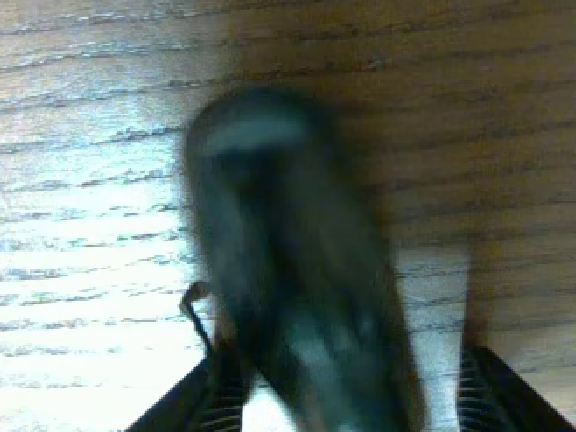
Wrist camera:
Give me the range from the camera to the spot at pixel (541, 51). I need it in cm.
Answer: The spot at pixel (541, 51) sits about 7.1 centimeters away.
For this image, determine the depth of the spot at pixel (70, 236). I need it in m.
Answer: About 0.090 meters from the camera.
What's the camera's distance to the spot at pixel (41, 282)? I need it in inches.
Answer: It's roughly 3.7 inches from the lens.
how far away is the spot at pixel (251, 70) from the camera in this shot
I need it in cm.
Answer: Roughly 7.6 centimeters from the viewpoint.
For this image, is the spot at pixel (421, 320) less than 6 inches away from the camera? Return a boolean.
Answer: true
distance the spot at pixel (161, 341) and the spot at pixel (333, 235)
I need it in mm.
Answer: About 36 millimeters, straight-line.
